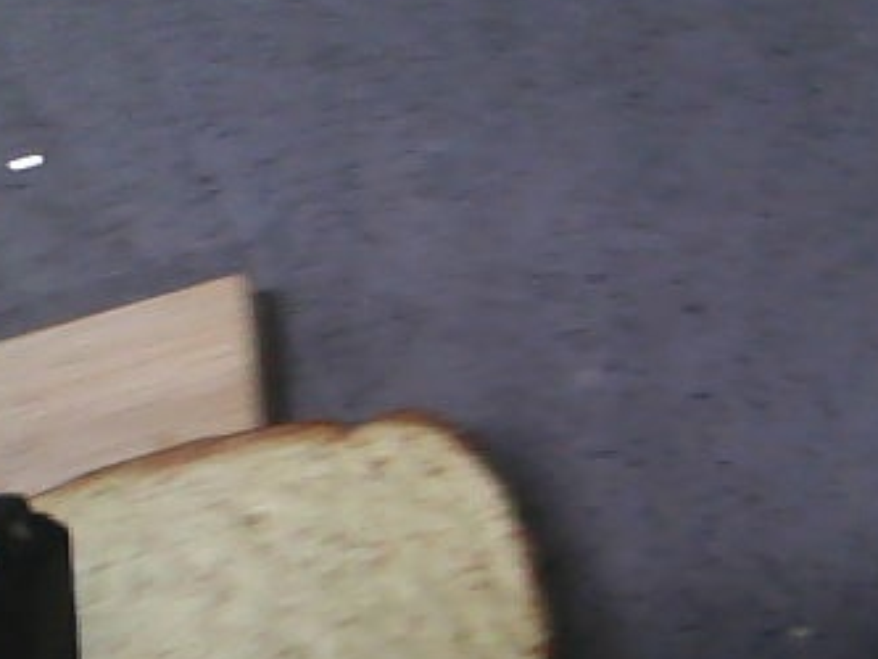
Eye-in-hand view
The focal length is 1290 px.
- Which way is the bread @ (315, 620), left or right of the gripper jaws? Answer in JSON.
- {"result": "left"}
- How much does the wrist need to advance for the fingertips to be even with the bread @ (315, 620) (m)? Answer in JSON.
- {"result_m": 0.122}
